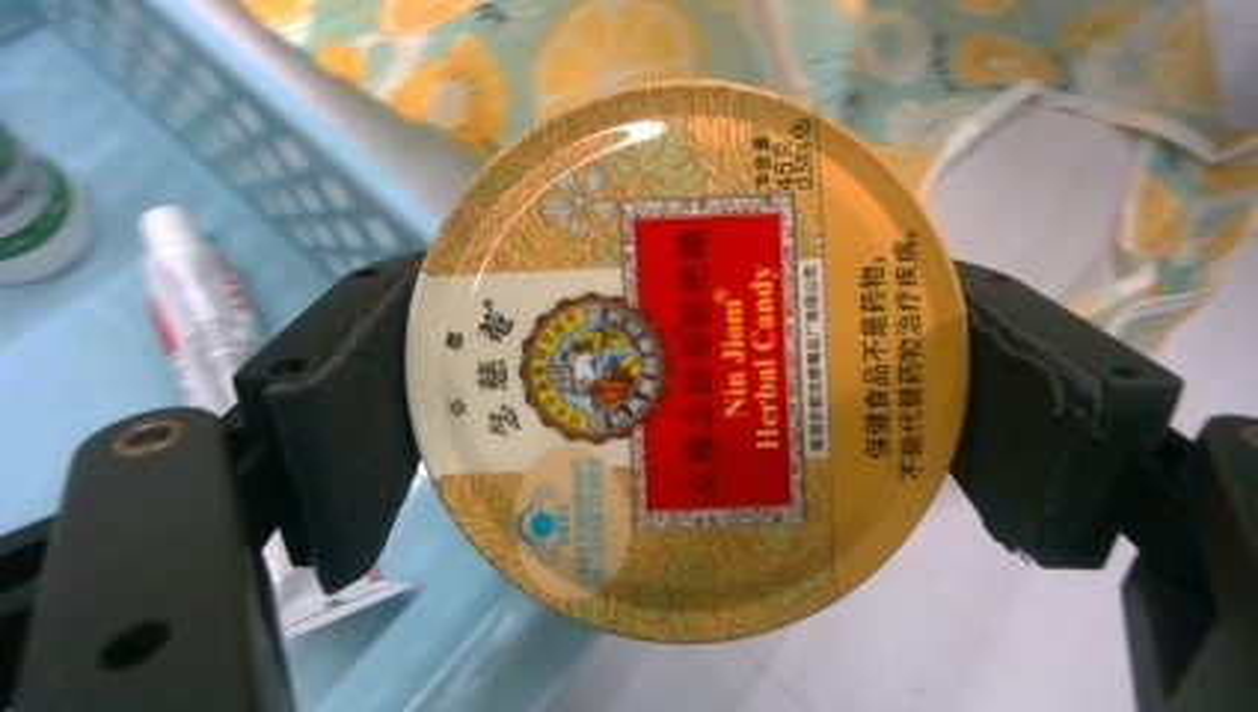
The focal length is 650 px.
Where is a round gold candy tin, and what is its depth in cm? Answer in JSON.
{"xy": [689, 357], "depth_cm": 7.2}
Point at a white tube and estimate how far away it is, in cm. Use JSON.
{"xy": [194, 280], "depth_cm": 17.9}
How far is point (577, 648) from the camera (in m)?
0.180
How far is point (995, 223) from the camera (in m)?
0.258
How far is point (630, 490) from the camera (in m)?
0.072
